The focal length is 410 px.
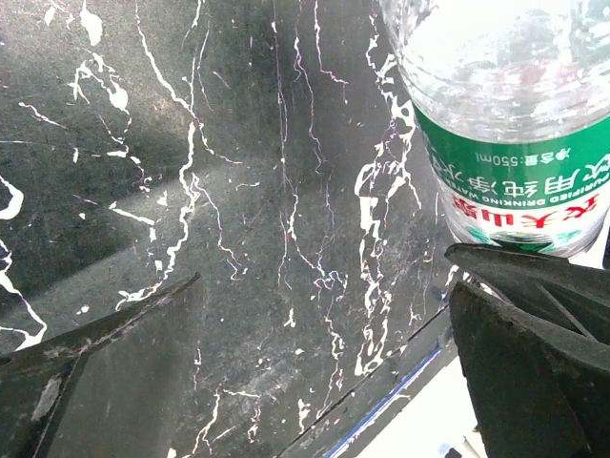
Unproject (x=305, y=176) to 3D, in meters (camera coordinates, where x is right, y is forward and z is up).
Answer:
(0.001, 0.216, 0.027)

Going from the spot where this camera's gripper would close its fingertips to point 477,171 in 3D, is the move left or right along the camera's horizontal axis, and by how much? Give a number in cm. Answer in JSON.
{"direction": "right", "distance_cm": 4.1}

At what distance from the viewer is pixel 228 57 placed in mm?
161

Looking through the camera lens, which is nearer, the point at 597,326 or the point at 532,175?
the point at 532,175

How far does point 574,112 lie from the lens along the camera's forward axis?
87 millimetres

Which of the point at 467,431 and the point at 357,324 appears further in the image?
the point at 467,431

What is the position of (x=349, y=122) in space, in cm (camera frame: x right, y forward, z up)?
(2.4, 22.2, 5.7)

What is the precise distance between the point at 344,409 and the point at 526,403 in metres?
0.314

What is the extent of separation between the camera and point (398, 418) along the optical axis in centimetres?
49.1

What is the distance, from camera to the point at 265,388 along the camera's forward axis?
0.884 ft

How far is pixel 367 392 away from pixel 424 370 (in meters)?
0.124

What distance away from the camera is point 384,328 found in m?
0.361

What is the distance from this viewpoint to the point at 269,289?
0.763 ft

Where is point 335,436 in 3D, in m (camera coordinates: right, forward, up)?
(0.028, 0.382, -0.194)

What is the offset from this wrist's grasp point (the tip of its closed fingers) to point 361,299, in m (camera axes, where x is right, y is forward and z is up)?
(0.036, 0.161, -0.033)

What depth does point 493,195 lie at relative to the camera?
0.394 ft

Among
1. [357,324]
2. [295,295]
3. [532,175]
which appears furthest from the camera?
[357,324]

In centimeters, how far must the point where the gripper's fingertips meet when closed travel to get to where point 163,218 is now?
7.3

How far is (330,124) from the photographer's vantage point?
8.39 inches

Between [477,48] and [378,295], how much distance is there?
25.9cm

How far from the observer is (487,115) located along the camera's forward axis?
9.3 centimetres

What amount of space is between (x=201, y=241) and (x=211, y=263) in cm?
1.4

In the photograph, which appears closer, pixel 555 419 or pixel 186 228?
pixel 555 419

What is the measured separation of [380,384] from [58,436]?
37.3cm

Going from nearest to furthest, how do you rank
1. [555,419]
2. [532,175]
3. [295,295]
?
[555,419], [532,175], [295,295]

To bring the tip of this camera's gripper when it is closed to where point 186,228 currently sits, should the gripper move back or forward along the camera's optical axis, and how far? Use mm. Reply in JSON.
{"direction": "forward", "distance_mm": 31}
